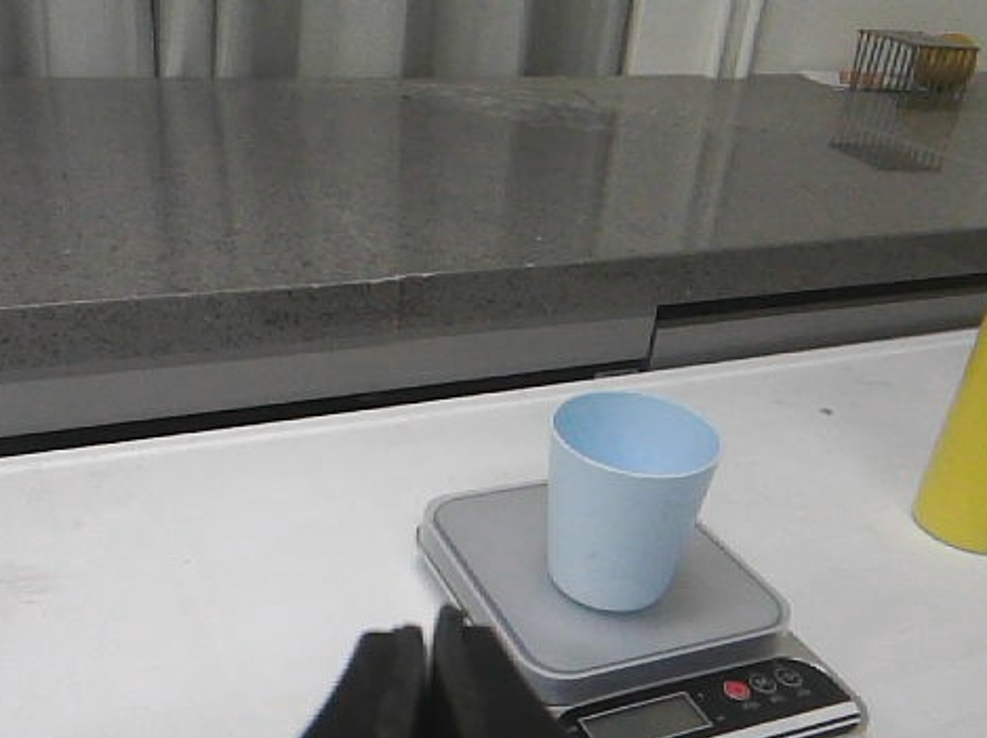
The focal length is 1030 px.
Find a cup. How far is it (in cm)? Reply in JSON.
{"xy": [630, 453], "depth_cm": 49.5}
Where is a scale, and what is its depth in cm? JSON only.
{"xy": [691, 692], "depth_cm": 45.7}
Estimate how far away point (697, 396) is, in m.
0.75
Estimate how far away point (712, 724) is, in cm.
44.1
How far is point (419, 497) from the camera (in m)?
0.61
